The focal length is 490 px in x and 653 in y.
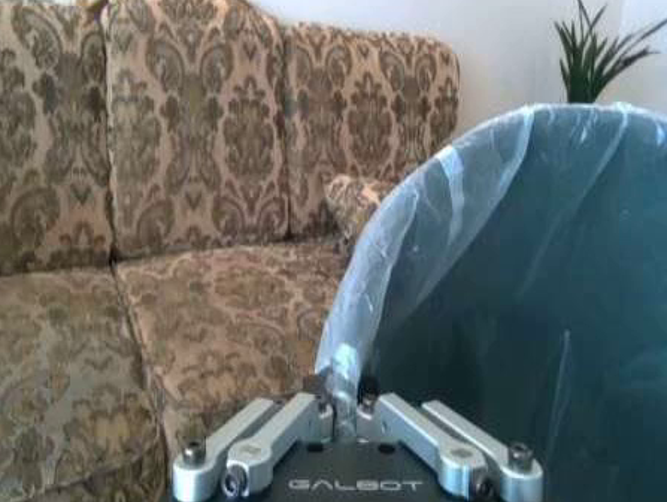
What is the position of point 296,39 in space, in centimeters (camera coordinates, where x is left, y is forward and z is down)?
(11.9, 151.7, -50.5)

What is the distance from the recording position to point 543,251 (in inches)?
10.96

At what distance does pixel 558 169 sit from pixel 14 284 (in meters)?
1.211

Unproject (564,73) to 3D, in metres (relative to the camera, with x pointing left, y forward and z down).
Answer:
(-1.172, 2.469, -0.676)

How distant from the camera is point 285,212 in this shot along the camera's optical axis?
154.1 cm

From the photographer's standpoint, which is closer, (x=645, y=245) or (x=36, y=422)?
(x=645, y=245)

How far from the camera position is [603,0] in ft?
8.927

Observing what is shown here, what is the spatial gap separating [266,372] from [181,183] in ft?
1.950

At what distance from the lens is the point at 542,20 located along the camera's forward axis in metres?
2.482

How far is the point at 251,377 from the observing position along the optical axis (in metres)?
0.926

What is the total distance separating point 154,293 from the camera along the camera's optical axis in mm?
1144

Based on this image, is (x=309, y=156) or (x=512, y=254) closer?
(x=512, y=254)

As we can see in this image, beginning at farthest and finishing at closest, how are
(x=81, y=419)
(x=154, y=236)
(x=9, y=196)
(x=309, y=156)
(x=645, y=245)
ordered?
(x=309, y=156), (x=154, y=236), (x=9, y=196), (x=81, y=419), (x=645, y=245)

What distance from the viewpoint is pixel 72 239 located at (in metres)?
1.213

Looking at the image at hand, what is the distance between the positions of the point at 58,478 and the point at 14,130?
70.1 centimetres

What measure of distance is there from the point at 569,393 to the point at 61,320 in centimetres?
100.2

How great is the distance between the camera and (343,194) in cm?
149.1

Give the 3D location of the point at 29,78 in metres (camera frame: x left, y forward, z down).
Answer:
(0.739, 1.131, -0.314)

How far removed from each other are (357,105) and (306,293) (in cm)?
62.5

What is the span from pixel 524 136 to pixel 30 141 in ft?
4.041

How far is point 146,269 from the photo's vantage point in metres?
1.250

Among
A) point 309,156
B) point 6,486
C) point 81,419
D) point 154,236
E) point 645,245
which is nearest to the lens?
point 645,245

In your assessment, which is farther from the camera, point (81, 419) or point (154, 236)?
point (154, 236)
